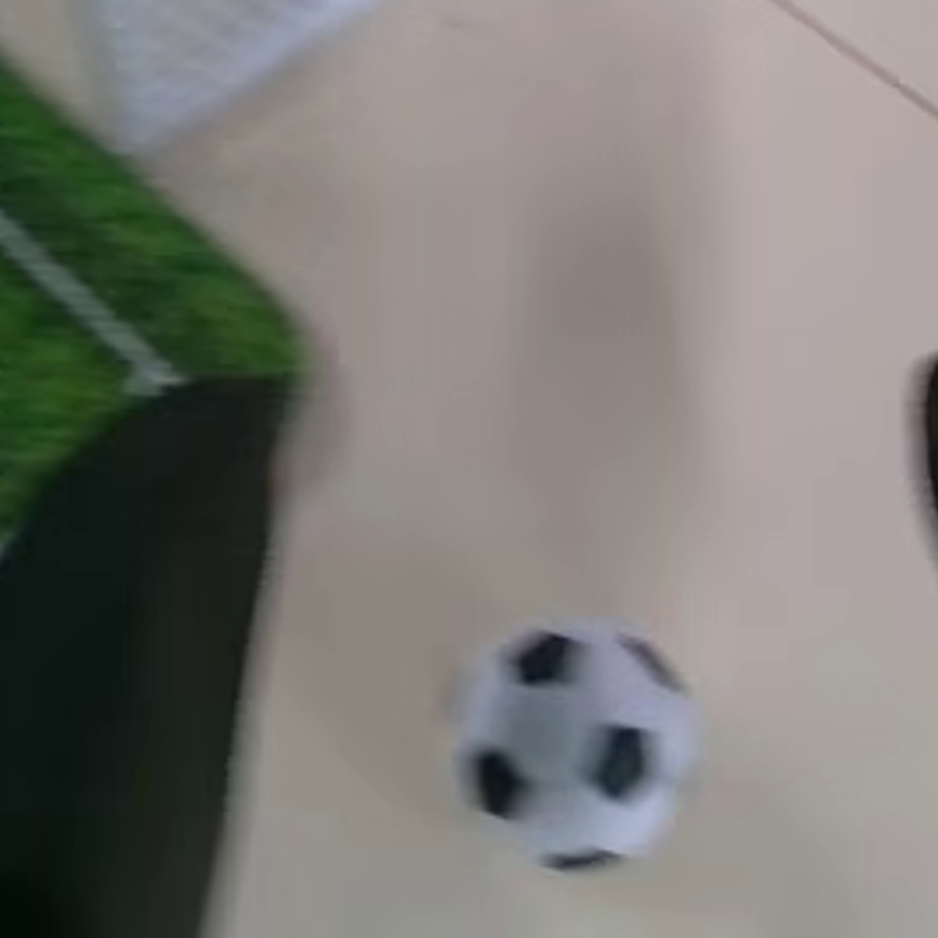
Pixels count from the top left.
How far from the camera would you say the soccer ball is? Roughly is fine. approximately 13 centimetres
Can the hand, opened 4 centimetres, get around the soccer ball? Reply YES or NO. YES
